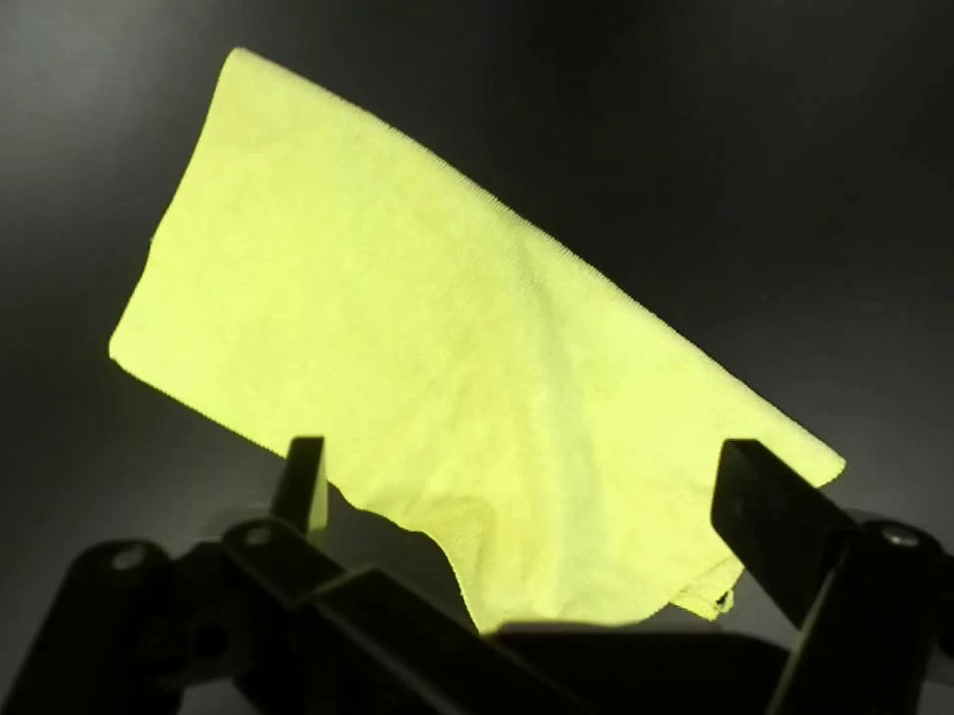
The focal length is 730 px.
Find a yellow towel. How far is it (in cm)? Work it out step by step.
Pixel: (363, 311)
Edge pixels: (179, 187), (729, 589)
Span in the image = √((729 − 179)² + (589 − 187)²) = 681 px
Physical span ≈ 35.4 cm
Distance from the camera = focal length × physical span / span in the image = 730 × 35.4 / 681 = 37.9 cm
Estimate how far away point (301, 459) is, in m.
0.143
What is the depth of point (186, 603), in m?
0.110
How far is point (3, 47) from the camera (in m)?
0.401
